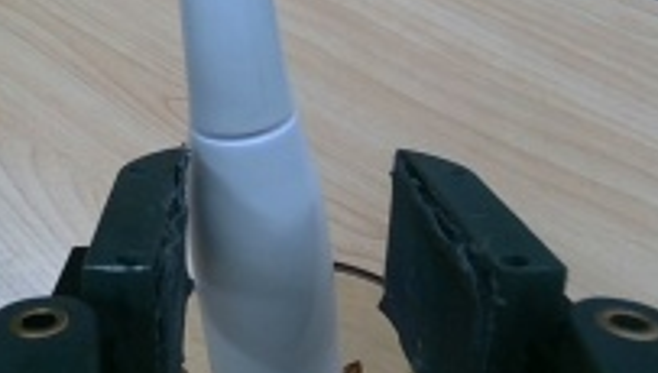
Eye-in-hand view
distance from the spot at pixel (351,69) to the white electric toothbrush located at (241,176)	0.22 m.
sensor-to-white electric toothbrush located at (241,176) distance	0.09 m.
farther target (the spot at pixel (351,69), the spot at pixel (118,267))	The spot at pixel (351,69).
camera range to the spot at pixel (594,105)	0.31 m.
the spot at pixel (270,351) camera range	0.10 m.
